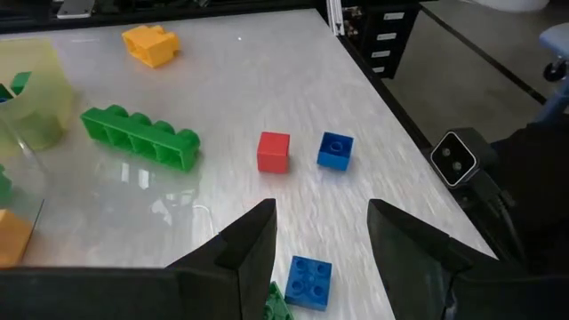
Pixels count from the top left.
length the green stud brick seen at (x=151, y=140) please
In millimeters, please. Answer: About 130mm, I think.
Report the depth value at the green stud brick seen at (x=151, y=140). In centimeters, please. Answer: I'd estimate 28.2cm.
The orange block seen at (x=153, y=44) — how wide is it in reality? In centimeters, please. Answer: Maybe 7.5cm.
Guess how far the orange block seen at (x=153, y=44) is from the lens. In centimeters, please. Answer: Estimated at 40.2cm.
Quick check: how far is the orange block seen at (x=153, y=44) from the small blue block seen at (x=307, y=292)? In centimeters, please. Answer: ~38.3cm
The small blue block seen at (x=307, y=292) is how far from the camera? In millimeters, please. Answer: Roughly 213mm.
